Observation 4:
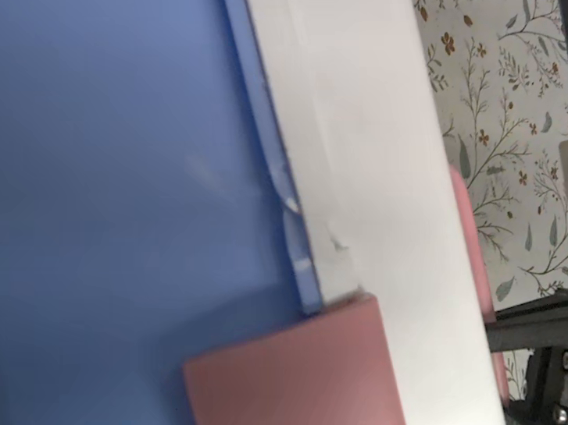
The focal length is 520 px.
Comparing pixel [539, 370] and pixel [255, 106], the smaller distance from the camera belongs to pixel [255, 106].
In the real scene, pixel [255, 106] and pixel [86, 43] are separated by 3.7 centimetres, point to point.
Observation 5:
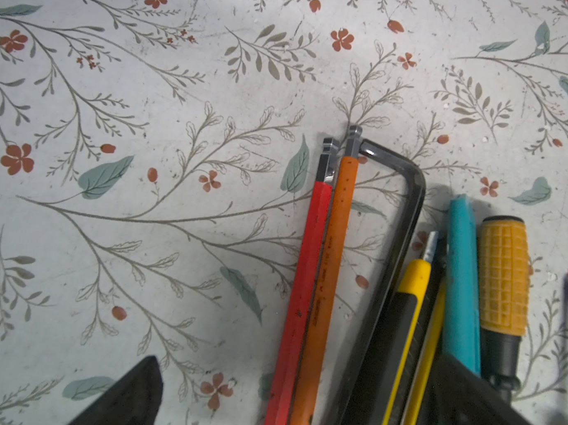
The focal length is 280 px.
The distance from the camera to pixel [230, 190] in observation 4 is 13.4 centimetres.
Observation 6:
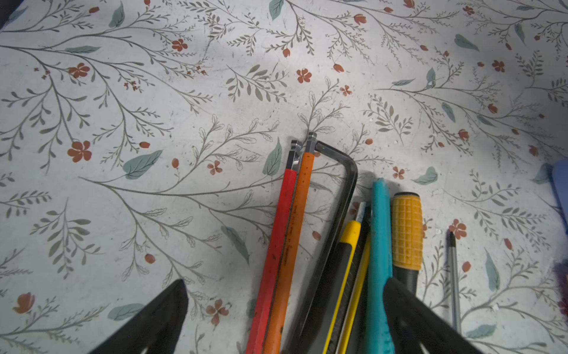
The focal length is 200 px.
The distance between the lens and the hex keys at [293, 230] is 15.9 centimetres.
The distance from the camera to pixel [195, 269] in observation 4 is 12.9 centimetres.
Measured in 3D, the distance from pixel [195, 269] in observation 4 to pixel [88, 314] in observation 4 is 2.3 centimetres.
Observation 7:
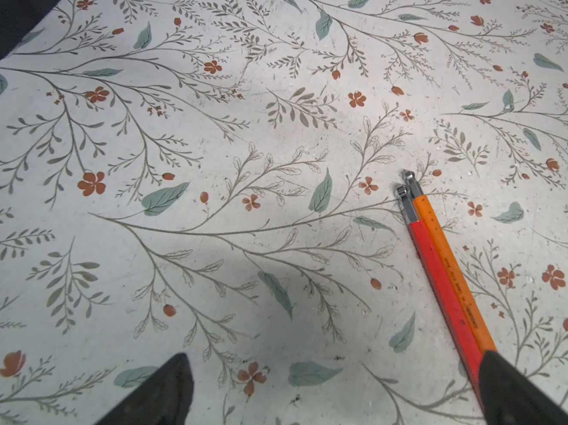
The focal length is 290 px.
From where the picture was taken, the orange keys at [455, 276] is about 17.4 centimetres away.
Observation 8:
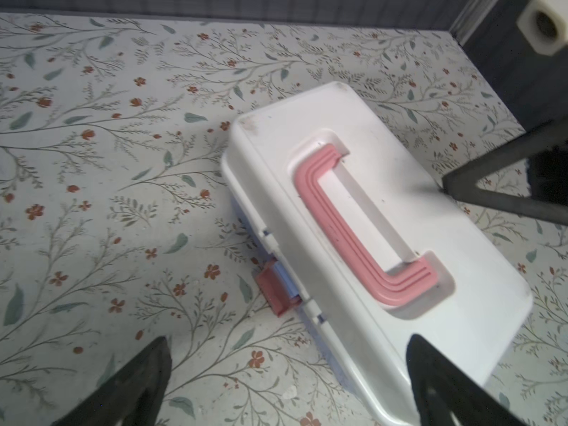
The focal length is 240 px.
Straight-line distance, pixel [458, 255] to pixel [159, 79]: 43.6 centimetres.
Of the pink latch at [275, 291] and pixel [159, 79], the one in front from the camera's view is the pink latch at [275, 291].
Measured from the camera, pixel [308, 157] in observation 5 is 17.0 centimetres away.
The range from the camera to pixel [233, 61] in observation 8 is 41.5 centimetres.
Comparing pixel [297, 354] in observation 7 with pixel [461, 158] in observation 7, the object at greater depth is pixel [461, 158] in observation 7.
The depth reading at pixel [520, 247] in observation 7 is 18.8 centimetres.
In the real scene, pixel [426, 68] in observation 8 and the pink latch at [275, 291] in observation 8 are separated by 55.9 centimetres, point to point.
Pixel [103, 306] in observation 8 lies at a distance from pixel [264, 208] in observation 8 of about 18.8 centimetres.
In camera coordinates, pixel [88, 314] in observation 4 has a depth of 12.3 centimetres.
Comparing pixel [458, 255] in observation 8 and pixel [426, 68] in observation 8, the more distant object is pixel [426, 68] in observation 8.
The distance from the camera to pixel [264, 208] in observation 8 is 20.2 centimetres.
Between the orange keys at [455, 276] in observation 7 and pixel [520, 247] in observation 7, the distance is 6.5 centimetres.
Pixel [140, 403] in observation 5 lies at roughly 8.5 centimetres from the camera.
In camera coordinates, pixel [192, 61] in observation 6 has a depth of 19.8 centimetres.
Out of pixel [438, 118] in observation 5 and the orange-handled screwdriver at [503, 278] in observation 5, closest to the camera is the orange-handled screwdriver at [503, 278] in observation 5.
